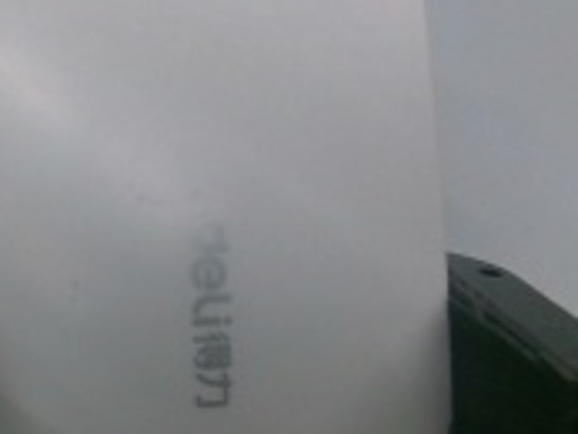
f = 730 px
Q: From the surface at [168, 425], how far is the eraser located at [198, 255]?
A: 1.9 centimeters
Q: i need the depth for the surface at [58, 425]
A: 7.8 centimeters
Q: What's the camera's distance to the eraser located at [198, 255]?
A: 8.2 centimeters
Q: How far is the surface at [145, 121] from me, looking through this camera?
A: 8.4 centimeters
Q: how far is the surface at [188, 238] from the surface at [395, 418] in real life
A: 3.2 centimeters
